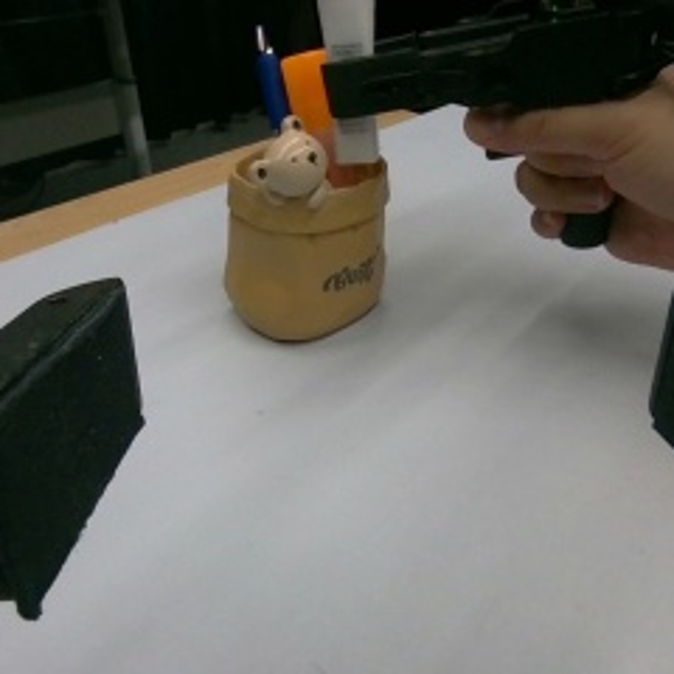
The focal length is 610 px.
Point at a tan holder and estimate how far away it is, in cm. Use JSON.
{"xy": [304, 276], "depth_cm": 28.4}
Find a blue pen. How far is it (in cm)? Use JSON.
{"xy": [271, 82], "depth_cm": 34.2}
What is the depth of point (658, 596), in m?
0.20
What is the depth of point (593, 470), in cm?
24.3
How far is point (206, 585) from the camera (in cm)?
20.0
